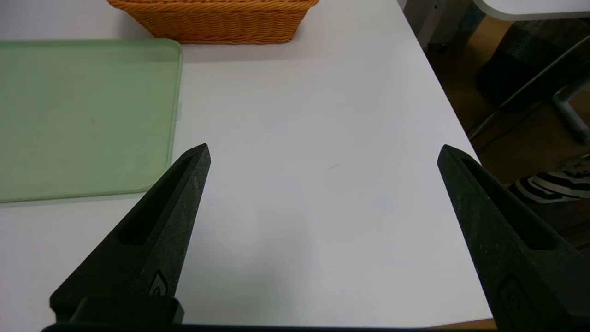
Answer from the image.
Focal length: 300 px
Pixel column 367, row 229 is at a depth of 339mm.
In this image, the depth of pixel column 450, row 255 is roughly 330mm.
Pixel column 351, row 199 sits 357mm from the camera.
The distance between the camera and pixel column 83, row 284 comes out to 62mm.
The vector from pixel column 448, row 263 to pixel column 351, row 199 has a length of 125mm.
Taking depth into account, pixel column 367, row 229 and pixel column 450, row 255 are 94mm apart.
Pixel column 292, row 213 is at a depth of 342mm.
